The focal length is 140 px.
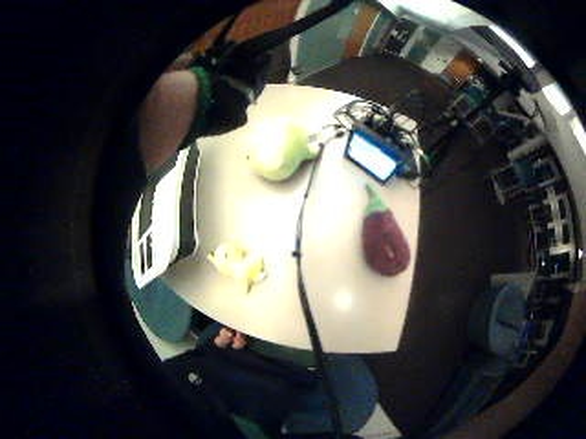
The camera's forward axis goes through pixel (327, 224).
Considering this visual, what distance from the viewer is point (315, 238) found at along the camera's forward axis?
11.40 inches
